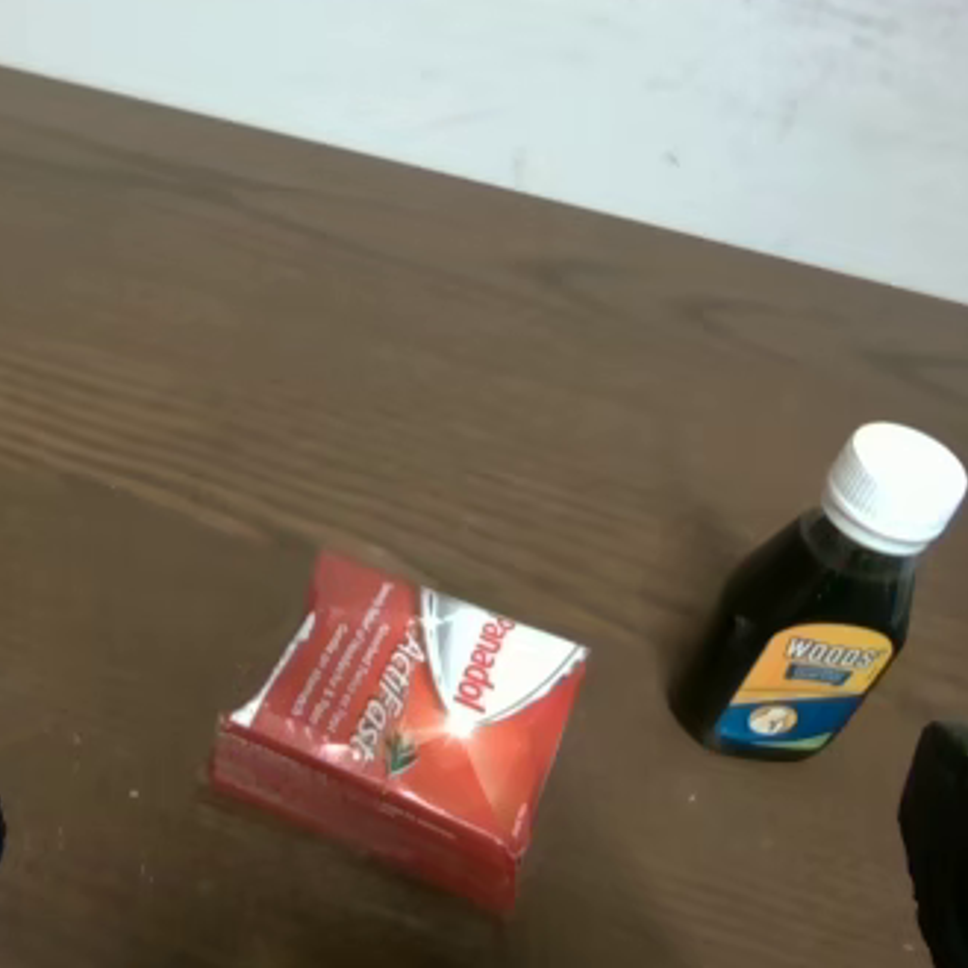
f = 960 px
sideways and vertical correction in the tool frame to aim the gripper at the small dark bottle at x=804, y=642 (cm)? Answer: right by 10.4 centimeters, down by 9.3 centimeters
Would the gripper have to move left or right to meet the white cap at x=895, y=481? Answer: right
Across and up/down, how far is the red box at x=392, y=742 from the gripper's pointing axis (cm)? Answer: left by 0.8 centimeters, down by 10.3 centimeters
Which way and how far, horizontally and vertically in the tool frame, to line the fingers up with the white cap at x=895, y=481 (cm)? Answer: right by 11.5 centimeters, down by 4.0 centimeters
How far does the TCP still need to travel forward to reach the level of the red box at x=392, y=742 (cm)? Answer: 11.3 centimeters
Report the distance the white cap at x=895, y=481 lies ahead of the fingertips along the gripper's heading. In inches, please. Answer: 5.3 inches
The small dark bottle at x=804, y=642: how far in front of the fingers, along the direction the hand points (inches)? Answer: 5.5 inches
